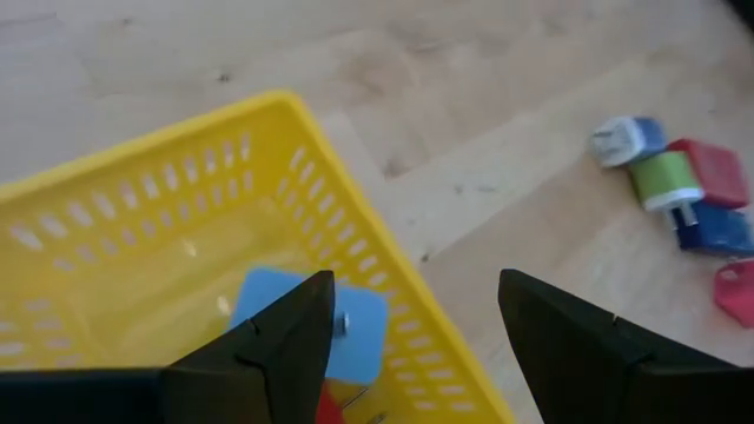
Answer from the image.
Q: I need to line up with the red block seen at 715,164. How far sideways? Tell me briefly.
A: 235 mm right or so.
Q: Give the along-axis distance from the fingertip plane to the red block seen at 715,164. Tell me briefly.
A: Something like 178 mm.
